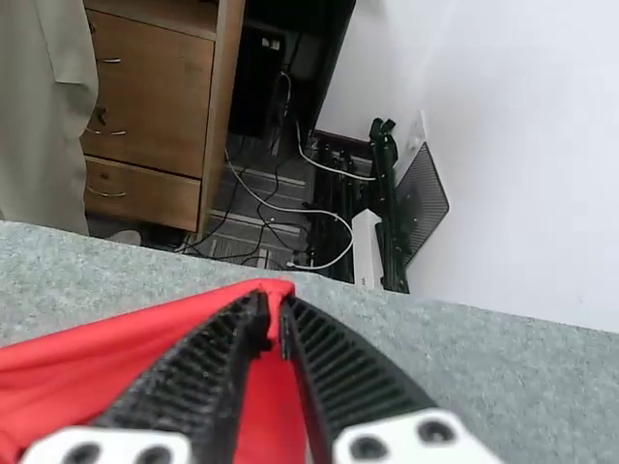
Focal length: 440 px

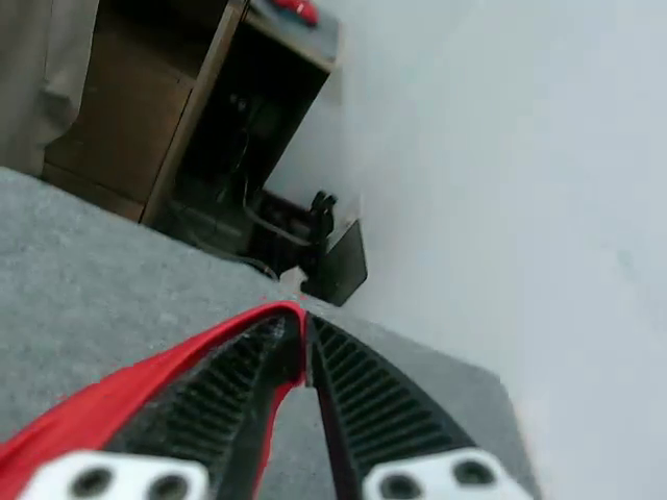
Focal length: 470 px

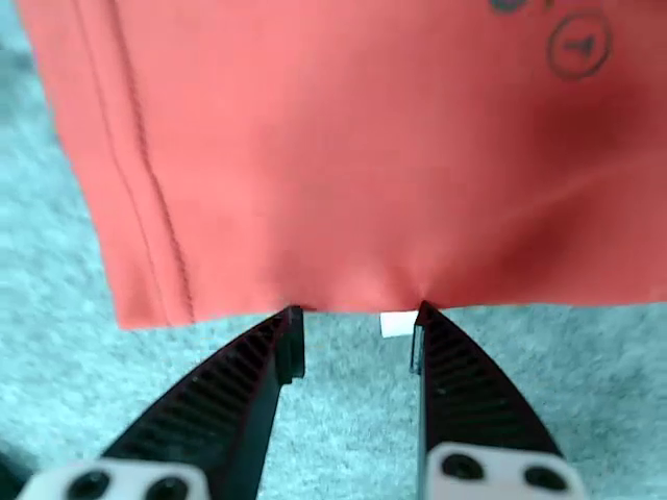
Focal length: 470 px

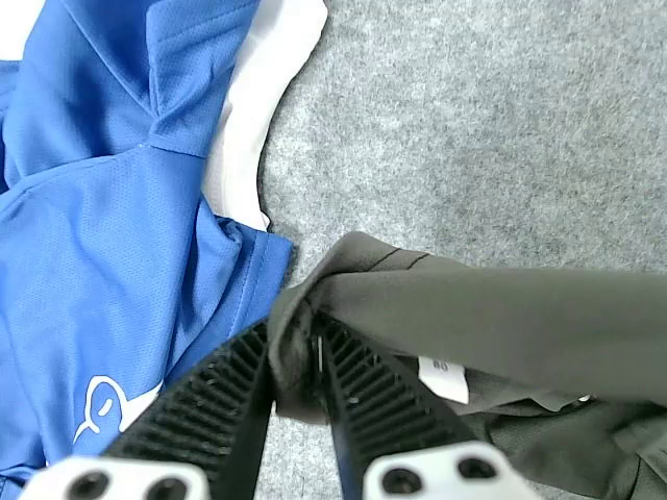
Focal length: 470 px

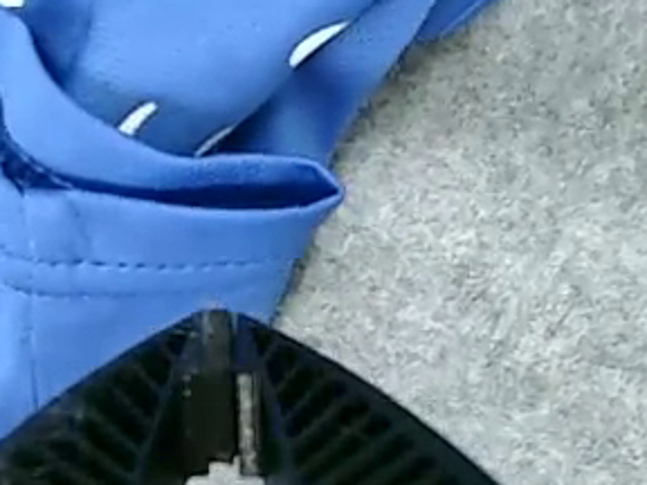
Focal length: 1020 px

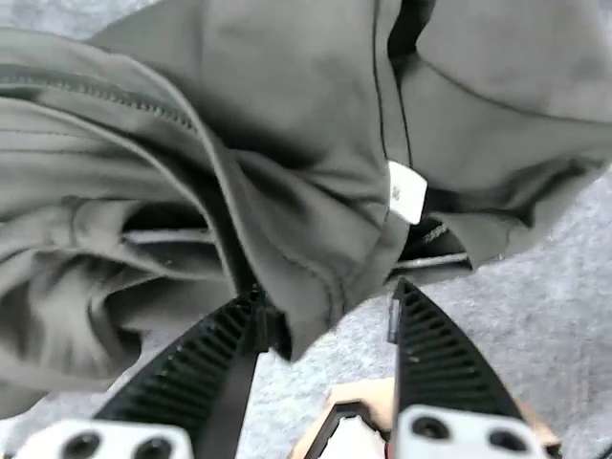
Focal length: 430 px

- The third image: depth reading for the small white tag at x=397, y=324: 14 cm
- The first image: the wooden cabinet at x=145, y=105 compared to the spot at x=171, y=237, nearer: the wooden cabinet at x=145, y=105
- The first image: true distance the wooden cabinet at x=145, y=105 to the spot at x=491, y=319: 80 cm
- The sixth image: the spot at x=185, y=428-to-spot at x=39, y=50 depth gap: 7 cm
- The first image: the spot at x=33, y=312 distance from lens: 31 cm
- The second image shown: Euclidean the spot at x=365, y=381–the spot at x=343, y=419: 1 cm
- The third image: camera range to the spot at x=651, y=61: 9 cm
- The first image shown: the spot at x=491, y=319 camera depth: 37 cm
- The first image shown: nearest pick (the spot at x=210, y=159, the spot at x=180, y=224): the spot at x=210, y=159
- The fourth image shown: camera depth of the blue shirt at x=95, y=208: 20 cm
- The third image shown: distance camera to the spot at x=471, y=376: 10 cm
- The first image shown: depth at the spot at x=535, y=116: 81 cm
